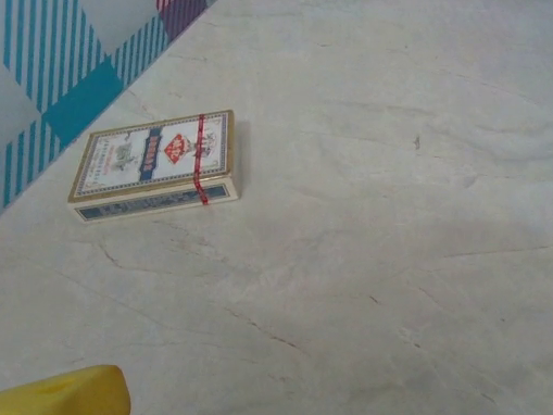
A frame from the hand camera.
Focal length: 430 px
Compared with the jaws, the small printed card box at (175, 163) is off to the left.
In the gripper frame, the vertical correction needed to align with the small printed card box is 2 mm up.
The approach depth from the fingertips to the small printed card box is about 156 mm.
